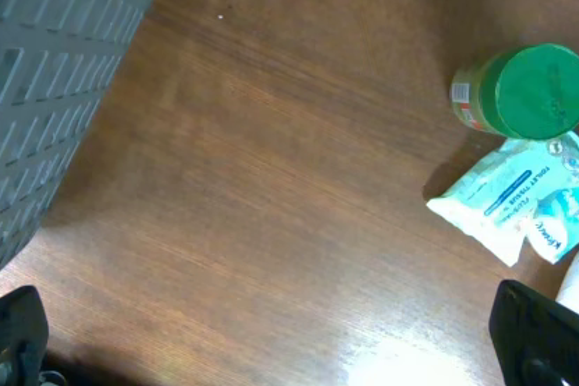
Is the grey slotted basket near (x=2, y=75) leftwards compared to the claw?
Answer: yes
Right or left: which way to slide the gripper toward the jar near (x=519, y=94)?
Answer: right
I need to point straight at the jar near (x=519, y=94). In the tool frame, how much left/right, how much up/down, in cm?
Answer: right by 16.7cm; down by 2.9cm
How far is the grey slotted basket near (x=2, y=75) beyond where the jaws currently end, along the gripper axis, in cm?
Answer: about 10.5cm
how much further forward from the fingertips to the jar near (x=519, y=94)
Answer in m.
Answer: about 0.220m
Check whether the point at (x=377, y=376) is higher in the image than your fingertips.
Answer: no
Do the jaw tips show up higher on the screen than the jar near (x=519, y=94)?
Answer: no
